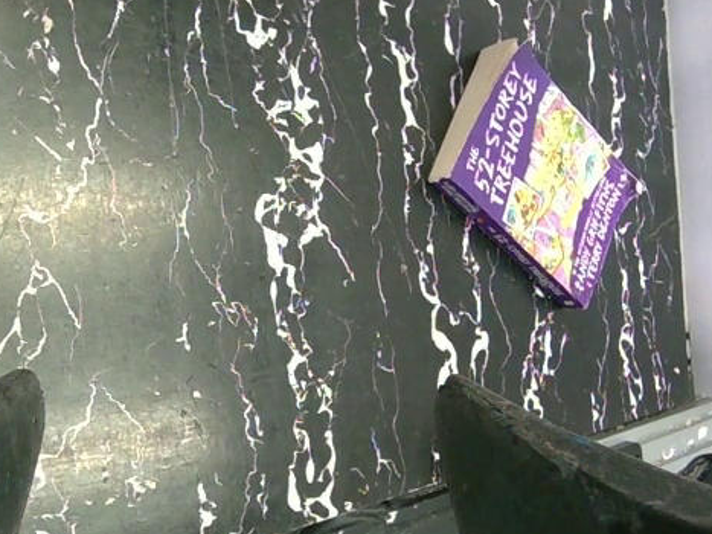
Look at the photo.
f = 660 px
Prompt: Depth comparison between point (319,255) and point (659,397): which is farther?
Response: Point (659,397)

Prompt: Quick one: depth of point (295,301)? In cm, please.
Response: 42.6 centimeters

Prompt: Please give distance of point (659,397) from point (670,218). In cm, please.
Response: 18.8 centimeters

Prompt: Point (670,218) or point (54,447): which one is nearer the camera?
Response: Point (54,447)

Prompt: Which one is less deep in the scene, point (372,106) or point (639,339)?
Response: Point (372,106)

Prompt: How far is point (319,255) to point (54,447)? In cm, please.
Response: 20.7 centimeters

